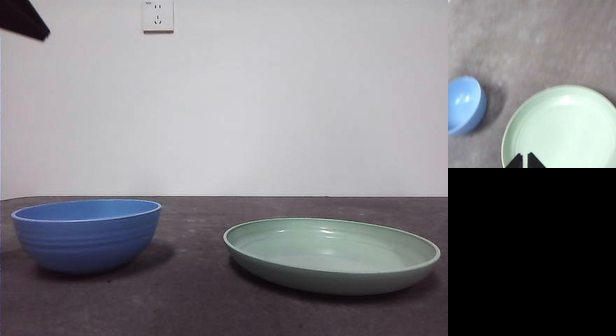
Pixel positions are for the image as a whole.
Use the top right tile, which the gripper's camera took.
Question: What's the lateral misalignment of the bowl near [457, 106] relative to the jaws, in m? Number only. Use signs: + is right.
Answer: -0.16

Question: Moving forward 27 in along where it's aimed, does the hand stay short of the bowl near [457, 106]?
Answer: Nope.

